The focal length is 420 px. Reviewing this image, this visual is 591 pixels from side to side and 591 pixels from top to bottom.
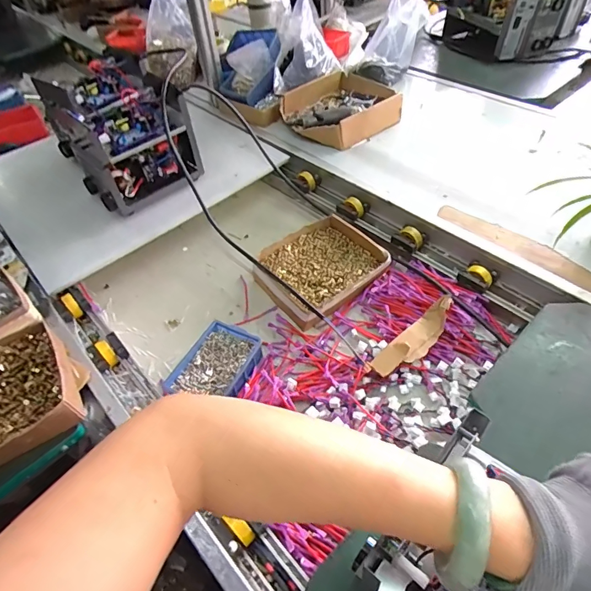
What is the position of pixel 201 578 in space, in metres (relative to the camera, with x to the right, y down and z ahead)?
(-0.242, 0.728, 1.071)

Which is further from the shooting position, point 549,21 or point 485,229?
point 549,21

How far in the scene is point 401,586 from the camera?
32.1cm

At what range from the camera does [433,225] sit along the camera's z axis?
79.4 cm

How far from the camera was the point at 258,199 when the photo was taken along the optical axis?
0.993 meters

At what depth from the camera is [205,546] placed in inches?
18.58

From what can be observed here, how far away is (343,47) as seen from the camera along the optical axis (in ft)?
3.904

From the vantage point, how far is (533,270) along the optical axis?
2.284 feet

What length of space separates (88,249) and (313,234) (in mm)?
475

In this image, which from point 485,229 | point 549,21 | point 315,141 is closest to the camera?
point 485,229

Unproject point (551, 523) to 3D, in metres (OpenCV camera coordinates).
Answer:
(0.135, 0.120, 0.220)

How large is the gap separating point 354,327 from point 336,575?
393 mm

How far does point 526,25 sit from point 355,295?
94.8 cm

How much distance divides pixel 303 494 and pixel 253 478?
0.030 metres

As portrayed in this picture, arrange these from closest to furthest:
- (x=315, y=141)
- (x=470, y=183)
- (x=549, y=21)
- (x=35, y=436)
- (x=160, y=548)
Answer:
1. (x=160, y=548)
2. (x=35, y=436)
3. (x=470, y=183)
4. (x=315, y=141)
5. (x=549, y=21)

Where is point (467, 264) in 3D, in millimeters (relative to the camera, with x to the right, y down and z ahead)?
(318, -57, 769)

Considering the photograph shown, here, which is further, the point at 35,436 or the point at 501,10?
the point at 501,10

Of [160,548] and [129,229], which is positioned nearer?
[160,548]

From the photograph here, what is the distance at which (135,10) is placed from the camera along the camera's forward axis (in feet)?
5.057

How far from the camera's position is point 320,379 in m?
0.679

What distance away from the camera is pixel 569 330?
0.605 meters

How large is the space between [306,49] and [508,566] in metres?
1.106

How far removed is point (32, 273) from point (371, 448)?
0.789m
